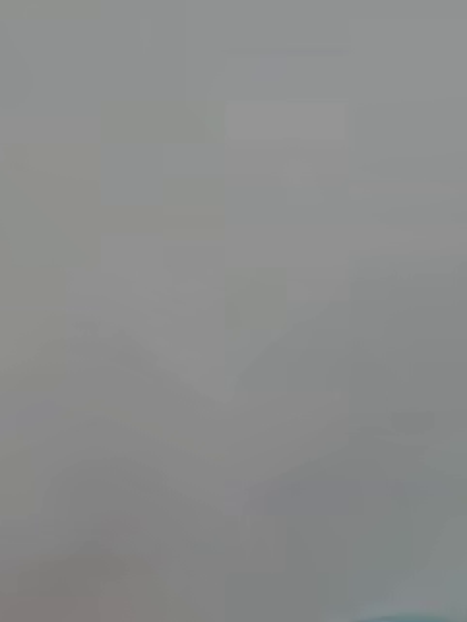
Question: Along the viewing direction, how far away is the spot at pixel (324, 239)?
Answer: about 26.5 cm

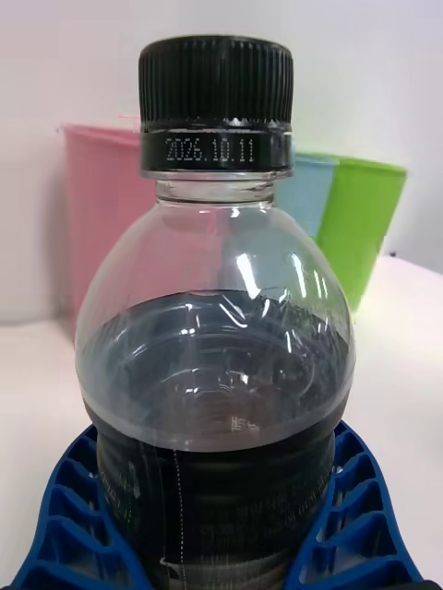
Question: Along the viewing direction, how far away is the spot at pixel (27, 247)?
Answer: about 38.8 cm

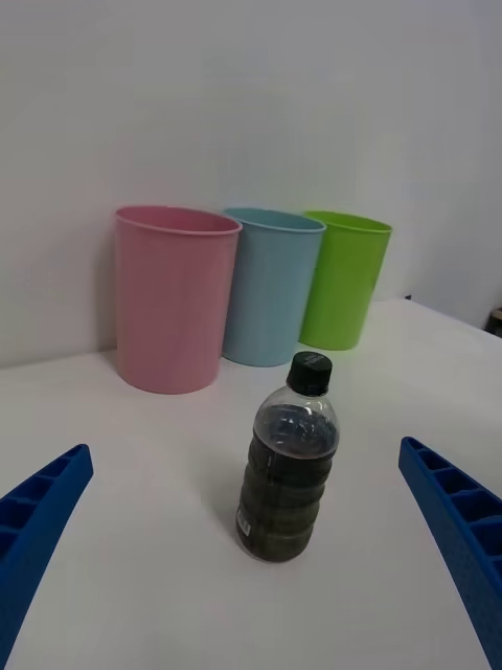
Question: Along the viewing direction, how far away is the spot at pixel (137, 437)?
Answer: about 47.7 cm

